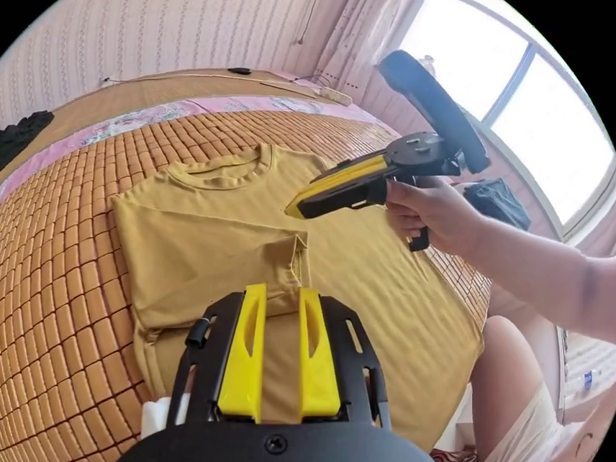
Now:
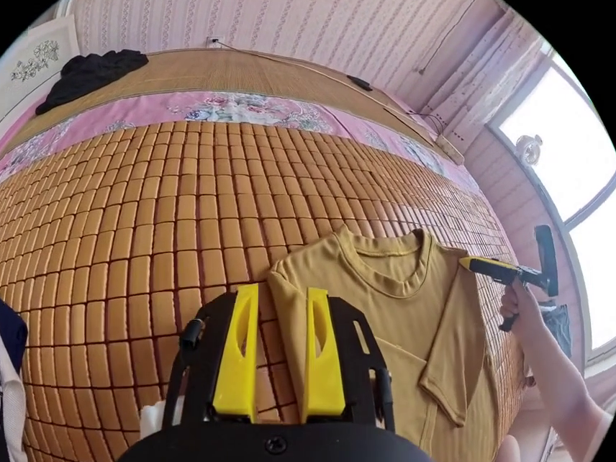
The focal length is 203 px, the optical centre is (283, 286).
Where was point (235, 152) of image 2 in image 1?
[109, 156]
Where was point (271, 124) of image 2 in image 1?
[138, 128]
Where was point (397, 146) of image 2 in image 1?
[262, 105]
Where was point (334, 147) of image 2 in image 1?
[186, 123]
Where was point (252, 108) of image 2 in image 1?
[126, 122]
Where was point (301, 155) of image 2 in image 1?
[157, 139]
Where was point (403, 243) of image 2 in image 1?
[240, 158]
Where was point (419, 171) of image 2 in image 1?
[285, 116]
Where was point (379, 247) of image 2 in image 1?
[212, 165]
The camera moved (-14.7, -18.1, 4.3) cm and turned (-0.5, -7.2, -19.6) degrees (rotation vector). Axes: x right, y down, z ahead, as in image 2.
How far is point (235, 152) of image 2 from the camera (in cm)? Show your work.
Match in image 1: (109, 156)
Lens distortion: too large to triangulate
Depth ~ 27.3 cm
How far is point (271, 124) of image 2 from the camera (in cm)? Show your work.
Match in image 1: (138, 128)
Lens distortion: too large to triangulate
Depth ~ 33.3 cm
